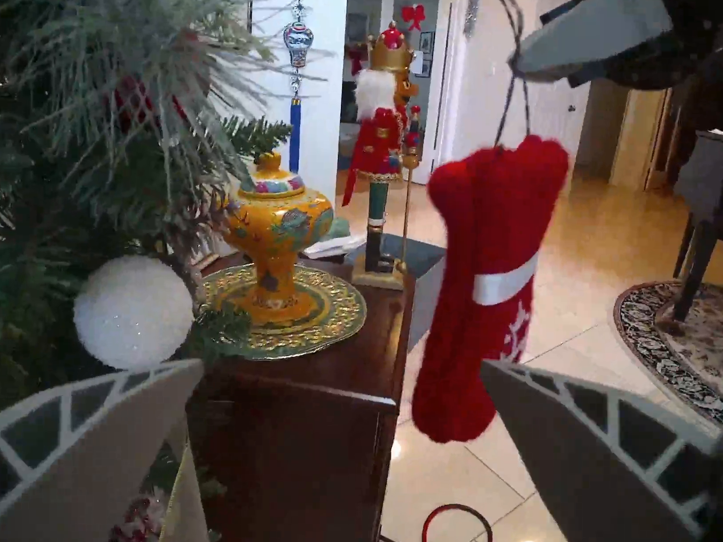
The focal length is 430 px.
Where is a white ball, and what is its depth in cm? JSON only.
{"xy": [134, 303], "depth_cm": 23.3}
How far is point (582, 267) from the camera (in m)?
2.628
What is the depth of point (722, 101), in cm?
370.3
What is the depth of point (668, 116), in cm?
416.9
